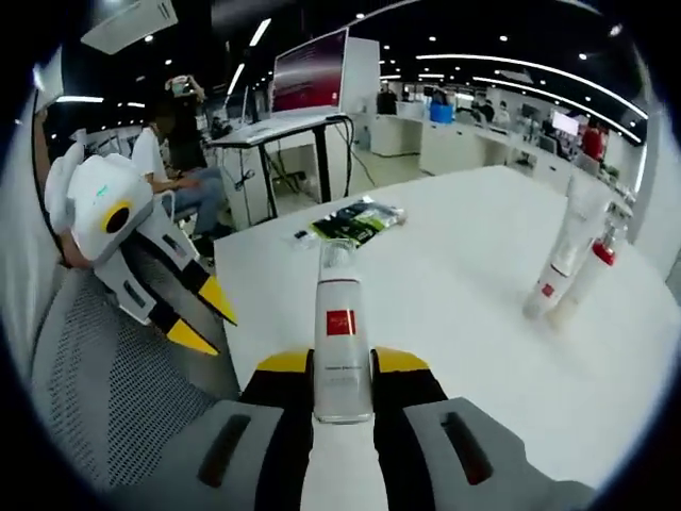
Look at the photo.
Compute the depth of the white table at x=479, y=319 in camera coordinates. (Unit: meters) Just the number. 0.22
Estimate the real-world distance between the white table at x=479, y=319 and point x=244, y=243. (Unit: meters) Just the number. 0.38
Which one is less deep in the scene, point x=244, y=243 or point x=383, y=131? point x=244, y=243
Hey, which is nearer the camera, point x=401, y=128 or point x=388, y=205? point x=388, y=205
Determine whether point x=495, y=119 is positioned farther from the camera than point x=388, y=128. Yes
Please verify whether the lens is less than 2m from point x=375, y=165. No
